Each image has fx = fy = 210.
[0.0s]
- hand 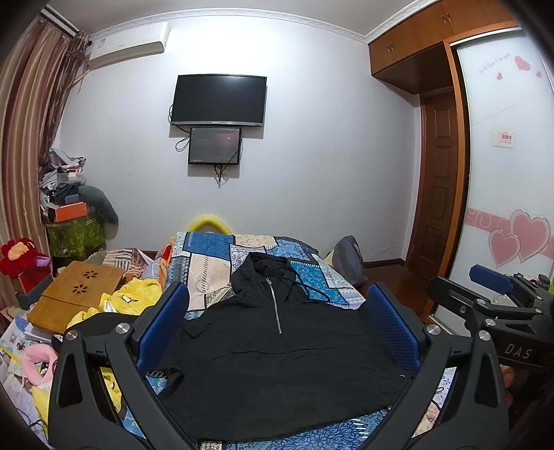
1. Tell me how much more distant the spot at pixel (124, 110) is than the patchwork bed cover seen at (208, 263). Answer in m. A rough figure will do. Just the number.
0.4
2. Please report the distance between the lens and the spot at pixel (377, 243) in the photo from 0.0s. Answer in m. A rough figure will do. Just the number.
2.1
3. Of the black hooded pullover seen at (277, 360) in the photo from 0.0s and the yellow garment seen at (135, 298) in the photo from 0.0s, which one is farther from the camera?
yellow garment
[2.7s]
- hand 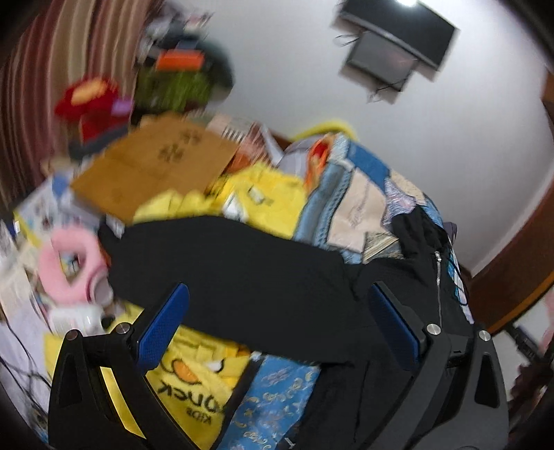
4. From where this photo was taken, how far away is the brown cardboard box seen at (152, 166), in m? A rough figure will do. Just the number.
0.5
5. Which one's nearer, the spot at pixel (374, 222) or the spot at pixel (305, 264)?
spot at pixel (305, 264)
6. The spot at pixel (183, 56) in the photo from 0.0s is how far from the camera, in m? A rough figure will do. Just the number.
1.2
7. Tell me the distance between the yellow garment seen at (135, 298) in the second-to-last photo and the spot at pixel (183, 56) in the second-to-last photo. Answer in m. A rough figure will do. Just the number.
1.8
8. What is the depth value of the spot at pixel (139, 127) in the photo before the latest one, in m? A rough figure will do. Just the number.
1.3
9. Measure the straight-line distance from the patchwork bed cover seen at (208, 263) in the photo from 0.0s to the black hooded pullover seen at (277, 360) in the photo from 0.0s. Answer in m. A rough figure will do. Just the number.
0.5
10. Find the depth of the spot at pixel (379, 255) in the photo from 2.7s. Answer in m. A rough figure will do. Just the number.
0.5
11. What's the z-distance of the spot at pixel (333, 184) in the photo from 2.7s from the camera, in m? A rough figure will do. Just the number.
0.6
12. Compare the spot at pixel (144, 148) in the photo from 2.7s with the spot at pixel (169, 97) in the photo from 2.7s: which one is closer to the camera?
spot at pixel (144, 148) in the photo from 2.7s
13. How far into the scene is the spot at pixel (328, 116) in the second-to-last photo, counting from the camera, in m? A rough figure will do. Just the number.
1.6
